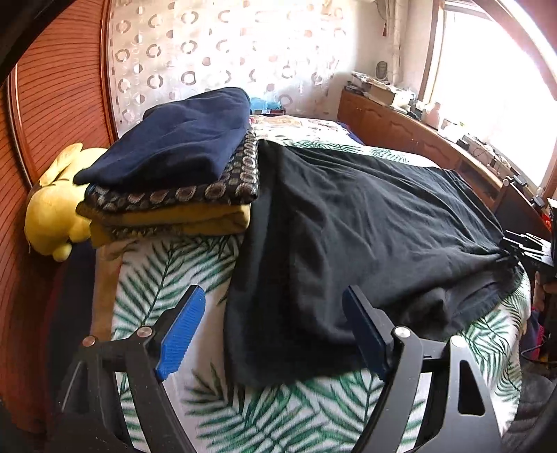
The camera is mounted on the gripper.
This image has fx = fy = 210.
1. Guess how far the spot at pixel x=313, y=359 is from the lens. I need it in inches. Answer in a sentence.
The distance from the camera to the spot at pixel x=313, y=359 is 5.1 in.
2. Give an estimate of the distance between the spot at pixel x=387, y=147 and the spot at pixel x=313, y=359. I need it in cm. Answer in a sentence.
From the spot at pixel x=387, y=147 to the spot at pixel x=313, y=359 it is 188.5 cm.
